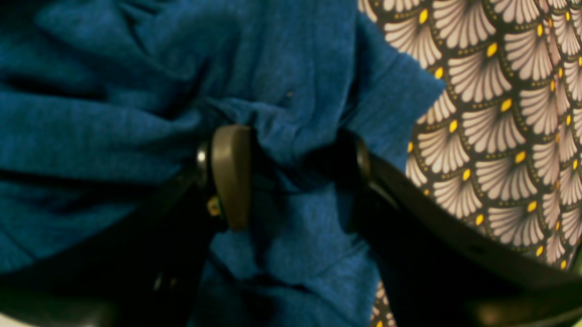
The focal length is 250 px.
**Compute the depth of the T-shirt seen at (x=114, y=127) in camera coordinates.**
8.2 cm, roughly.

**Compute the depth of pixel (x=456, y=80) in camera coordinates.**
12.5 cm, roughly.

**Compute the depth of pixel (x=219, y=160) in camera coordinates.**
7.4 cm, roughly.

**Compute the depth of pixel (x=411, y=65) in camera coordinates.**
9.4 cm, roughly.

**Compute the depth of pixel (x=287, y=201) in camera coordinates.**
10.0 cm, roughly.

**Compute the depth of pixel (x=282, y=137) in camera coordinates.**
9.2 cm, roughly.

